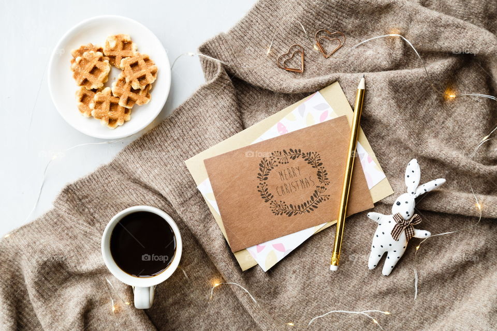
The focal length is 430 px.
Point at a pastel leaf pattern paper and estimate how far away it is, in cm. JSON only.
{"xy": [277, 131], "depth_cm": 42.4}
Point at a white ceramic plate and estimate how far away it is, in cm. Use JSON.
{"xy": [99, 37], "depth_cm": 43.7}
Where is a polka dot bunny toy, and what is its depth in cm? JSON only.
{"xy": [399, 222], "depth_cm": 39.2}
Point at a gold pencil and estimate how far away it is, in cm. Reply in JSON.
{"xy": [347, 177], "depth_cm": 41.4}
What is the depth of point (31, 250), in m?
0.412
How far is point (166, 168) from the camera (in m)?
0.424
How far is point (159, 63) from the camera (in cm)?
43.5
